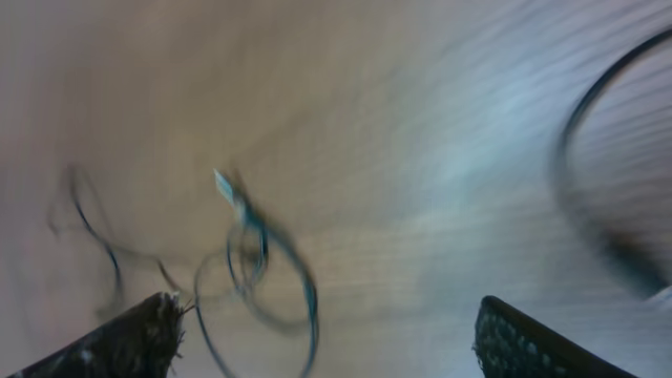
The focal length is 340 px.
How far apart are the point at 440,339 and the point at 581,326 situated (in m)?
0.096

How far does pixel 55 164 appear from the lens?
2.092 ft

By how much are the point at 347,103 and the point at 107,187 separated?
0.449 meters

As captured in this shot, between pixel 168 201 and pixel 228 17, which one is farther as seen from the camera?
pixel 168 201

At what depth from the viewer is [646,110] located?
18.8cm

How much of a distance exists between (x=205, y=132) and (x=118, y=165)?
0.214 m

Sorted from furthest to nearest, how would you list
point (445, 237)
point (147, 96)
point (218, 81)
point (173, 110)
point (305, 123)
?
point (147, 96) > point (173, 110) > point (218, 81) > point (305, 123) > point (445, 237)

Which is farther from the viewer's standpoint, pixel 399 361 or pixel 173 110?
pixel 173 110

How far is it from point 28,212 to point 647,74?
102.2 cm

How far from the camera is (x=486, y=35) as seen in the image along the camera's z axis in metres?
0.226

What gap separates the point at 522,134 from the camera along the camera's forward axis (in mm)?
221

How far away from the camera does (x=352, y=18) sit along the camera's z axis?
27.7 centimetres

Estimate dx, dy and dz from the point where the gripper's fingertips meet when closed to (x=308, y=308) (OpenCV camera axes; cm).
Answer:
(-2.4, 8.5, 24.4)

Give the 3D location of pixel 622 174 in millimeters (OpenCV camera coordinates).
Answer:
(169, -7, 197)

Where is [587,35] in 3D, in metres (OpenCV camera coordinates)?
(0.149, -0.089, 0.197)

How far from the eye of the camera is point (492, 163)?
0.765 ft

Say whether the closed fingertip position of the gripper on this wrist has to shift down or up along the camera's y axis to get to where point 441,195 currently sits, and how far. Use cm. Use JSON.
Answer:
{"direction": "up", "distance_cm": 2.9}

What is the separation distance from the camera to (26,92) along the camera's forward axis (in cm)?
66.7

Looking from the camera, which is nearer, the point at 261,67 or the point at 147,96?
the point at 261,67

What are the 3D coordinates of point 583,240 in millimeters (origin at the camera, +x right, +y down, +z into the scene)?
(156, 33, 210)

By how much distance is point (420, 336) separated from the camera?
0.908ft

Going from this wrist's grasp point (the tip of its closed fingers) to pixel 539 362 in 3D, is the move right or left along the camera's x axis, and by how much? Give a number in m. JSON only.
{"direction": "right", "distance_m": 0.042}

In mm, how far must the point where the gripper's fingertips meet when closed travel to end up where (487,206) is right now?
181

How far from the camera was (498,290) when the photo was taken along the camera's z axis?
241 mm

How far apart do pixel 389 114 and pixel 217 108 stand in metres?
0.203

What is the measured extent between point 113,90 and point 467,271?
1.720 feet

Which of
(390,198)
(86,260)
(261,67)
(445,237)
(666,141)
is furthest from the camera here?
(86,260)
